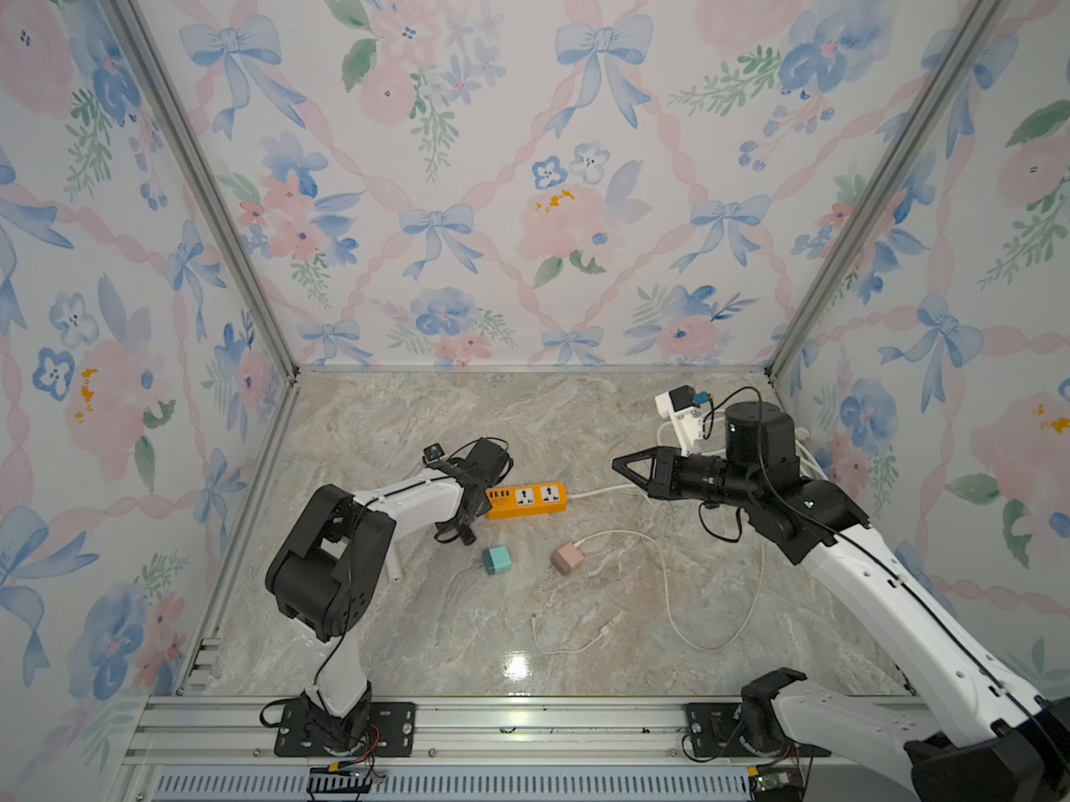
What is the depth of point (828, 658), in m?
0.825
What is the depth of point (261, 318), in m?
1.113
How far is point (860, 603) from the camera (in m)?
0.474
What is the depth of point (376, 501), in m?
0.548
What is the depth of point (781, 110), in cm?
83.2
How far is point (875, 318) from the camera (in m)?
0.951
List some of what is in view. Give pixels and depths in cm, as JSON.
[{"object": "pink charger adapter", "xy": [564, 560], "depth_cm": 90.3}, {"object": "teal charger adapter", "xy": [497, 559], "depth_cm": 90.6}, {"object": "aluminium base rail", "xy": [254, 749], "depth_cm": 73.6}]
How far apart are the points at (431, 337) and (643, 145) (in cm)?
59.1
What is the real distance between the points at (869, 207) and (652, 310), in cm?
41.8
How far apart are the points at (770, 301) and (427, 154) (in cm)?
78.0
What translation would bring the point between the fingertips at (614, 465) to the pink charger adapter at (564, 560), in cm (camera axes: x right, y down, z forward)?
-4.9, 18.4, 18.3
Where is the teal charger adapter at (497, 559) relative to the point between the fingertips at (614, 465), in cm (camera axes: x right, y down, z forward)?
-16.9, 18.4, 18.6
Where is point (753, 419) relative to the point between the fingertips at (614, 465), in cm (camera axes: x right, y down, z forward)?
11.4, -6.5, -16.6
